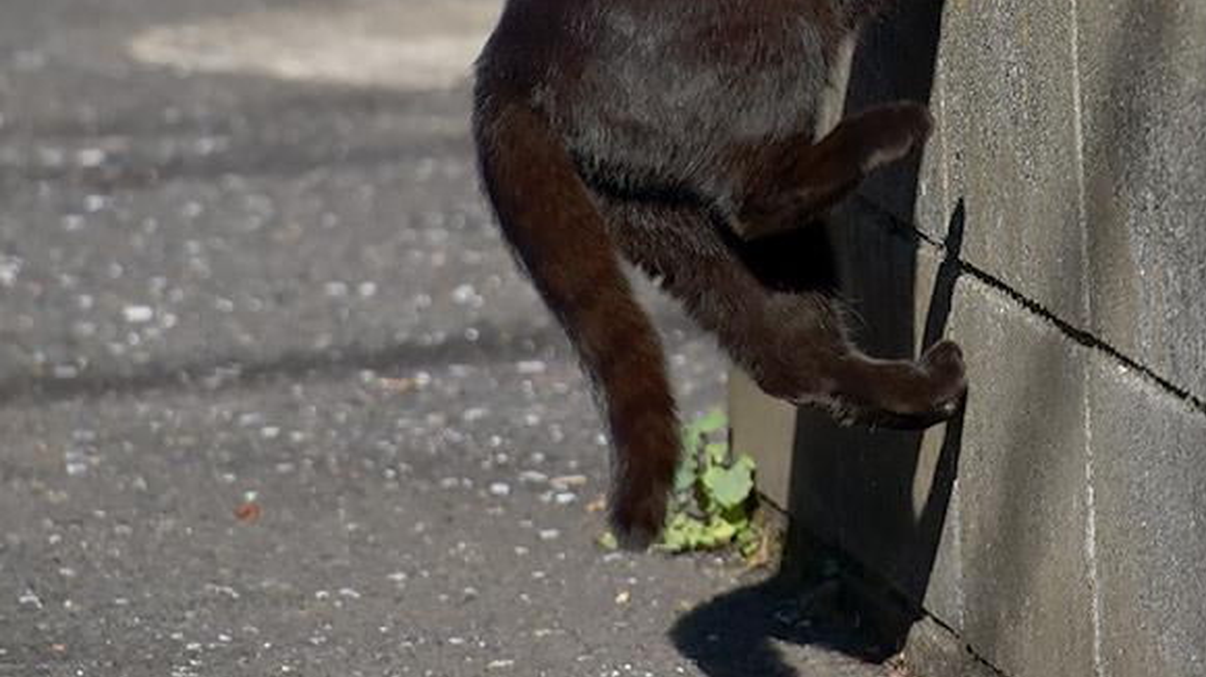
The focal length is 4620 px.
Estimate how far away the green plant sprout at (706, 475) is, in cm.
859.4
